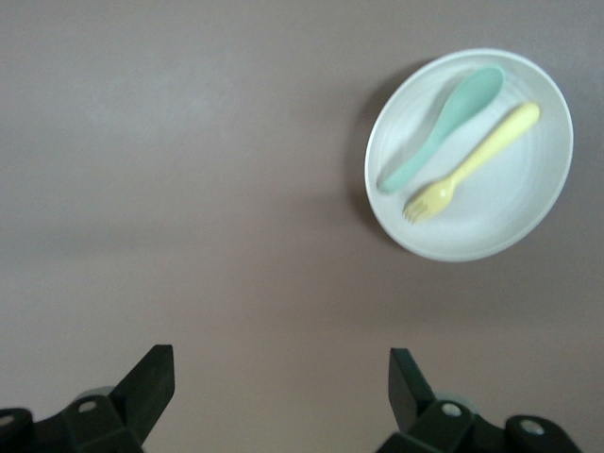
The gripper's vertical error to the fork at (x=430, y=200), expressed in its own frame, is 7 centimetres up.
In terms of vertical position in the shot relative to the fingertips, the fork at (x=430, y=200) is further up.
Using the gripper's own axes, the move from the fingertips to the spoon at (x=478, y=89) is 17 centimetres to the right, 18 centimetres up and 19 centimetres forward.
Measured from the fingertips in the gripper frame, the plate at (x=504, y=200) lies 22 centimetres to the right, 7 centimetres up and 23 centimetres forward.
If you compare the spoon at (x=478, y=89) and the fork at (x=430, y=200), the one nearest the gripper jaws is the fork.
